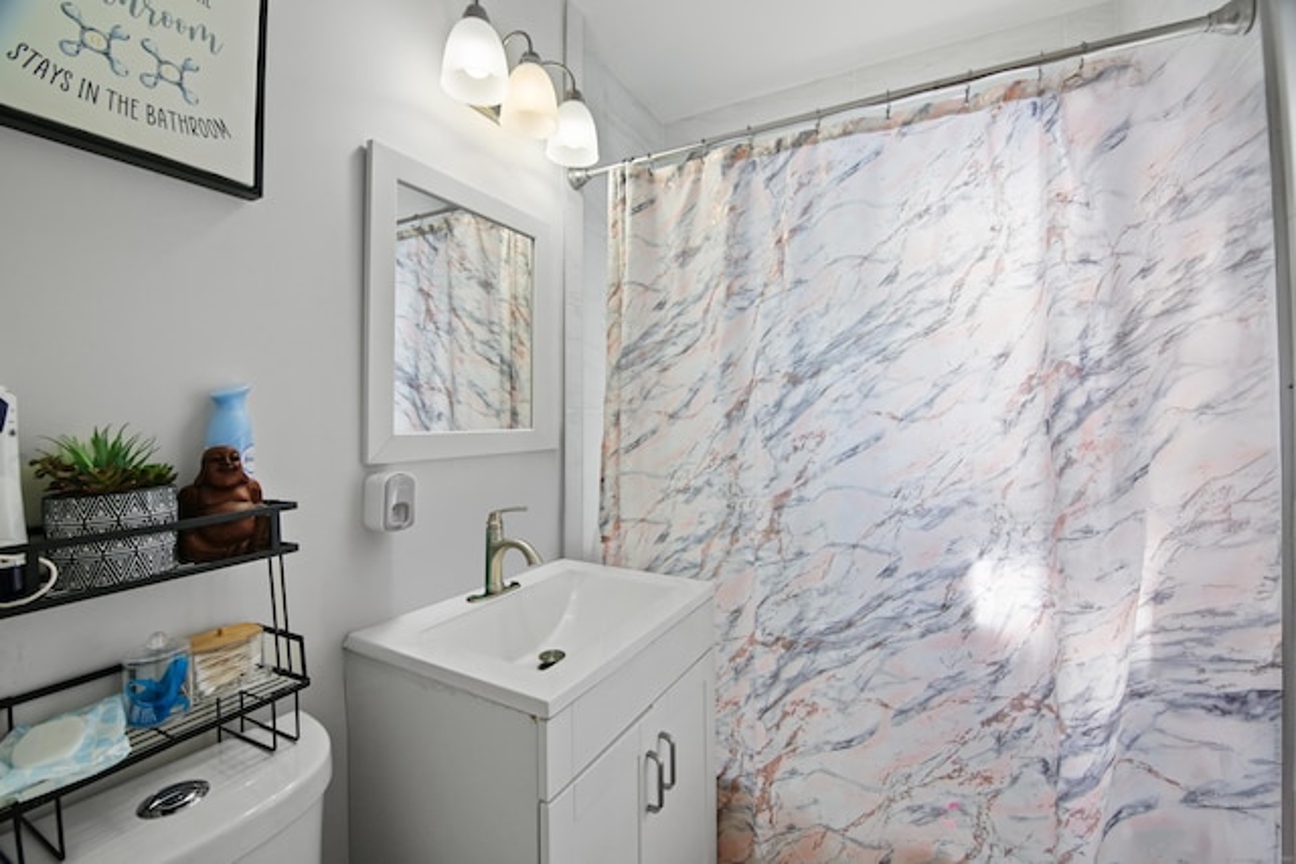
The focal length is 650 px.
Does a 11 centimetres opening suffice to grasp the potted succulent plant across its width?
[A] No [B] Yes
A
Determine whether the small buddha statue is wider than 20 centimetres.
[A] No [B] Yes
A
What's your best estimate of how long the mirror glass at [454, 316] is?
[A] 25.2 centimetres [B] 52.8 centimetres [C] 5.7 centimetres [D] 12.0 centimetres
B
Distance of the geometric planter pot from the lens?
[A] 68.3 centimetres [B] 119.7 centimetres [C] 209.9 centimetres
A
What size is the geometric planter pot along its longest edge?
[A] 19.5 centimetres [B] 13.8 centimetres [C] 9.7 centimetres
B
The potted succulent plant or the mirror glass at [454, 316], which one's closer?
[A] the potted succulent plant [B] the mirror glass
A
